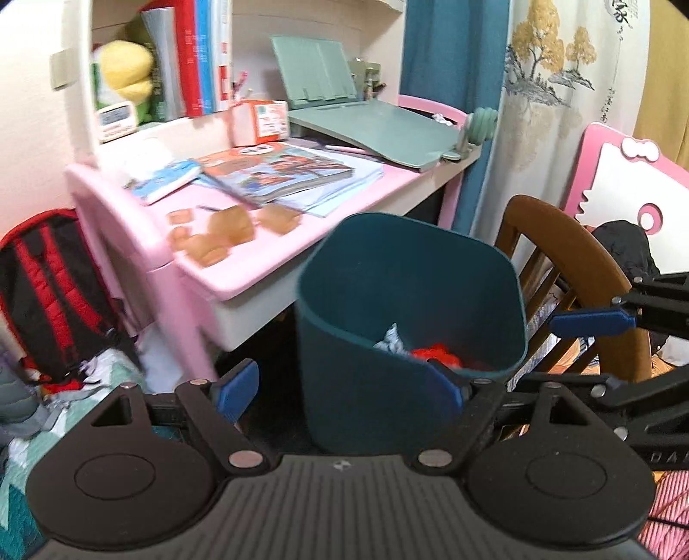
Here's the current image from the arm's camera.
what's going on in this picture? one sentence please a gripper is facing a dark teal bin with some crumpled trash in it, next to a cluttered pink desk with books and papers, a wooden chair and a black and red backpack.
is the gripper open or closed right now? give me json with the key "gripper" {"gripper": "open"}
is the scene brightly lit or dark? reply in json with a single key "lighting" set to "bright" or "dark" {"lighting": "bright"}
Depth of the dark teal plastic trash bin @ [409, 310] from the viewer, in cm? Just the number. 48.1
Distance, the point at [94, 149] to the dark teal plastic trash bin @ [409, 310], in cm? Just the number. 58.5
Let me know the depth of the cluttered pink table @ [241, 267]. Answer in cm. Just the number. 30.8
Say the depth of the point at [277, 200]. Answer in cm. Just the number. 40.4
